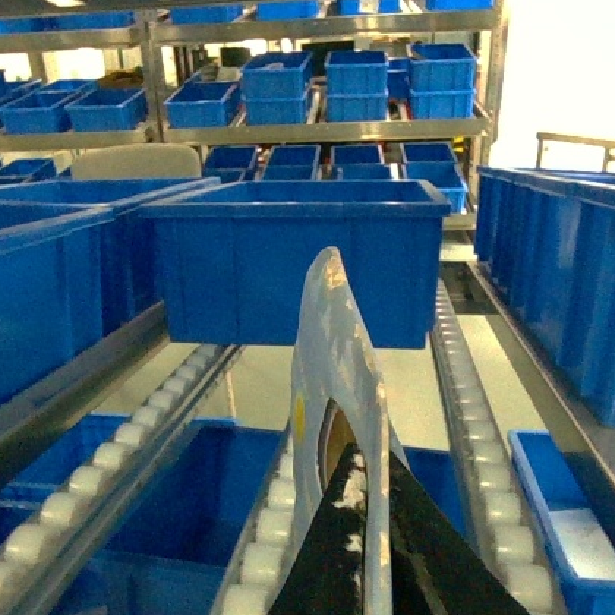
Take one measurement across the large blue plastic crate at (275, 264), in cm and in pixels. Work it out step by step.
Actual span ≈ 32.4 cm
Opposite edges: (158, 264), (438, 264)
Apparent span = 438 - 158 = 280 px
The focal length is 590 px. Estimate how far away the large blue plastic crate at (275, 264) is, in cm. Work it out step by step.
Distance from the camera = focal length · actual span / apparent span = 590 · 32.4 / 280 = 68.3 cm
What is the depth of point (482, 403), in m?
0.562
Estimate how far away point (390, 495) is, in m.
0.081
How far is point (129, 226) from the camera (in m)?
0.716
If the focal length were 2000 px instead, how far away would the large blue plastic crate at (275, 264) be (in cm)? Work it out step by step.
Distance from the camera = focal length · actual span / apparent span = 2000 · 32.4 / 280 = 231.4 cm
